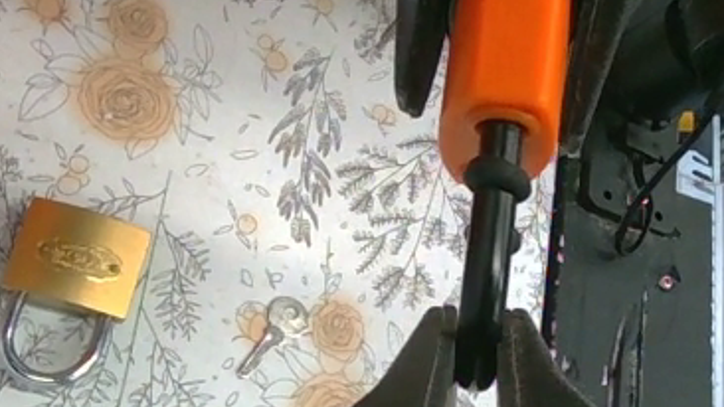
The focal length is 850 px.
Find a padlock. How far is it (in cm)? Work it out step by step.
Location: (82, 251)
Edge pixels: (3, 279), (121, 318)
Size in the image = √((121 - 3)² + (318 - 279)²) = 124 px
True size ≈ 4.5 cm
Depth = focal length × true size / size in the image = 850 × 4.5 / 124 = 30.8 cm
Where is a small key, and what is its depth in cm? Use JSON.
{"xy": [285, 311], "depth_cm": 39.3}
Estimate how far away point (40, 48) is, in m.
0.370
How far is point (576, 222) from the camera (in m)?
0.503
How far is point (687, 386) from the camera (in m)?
0.506
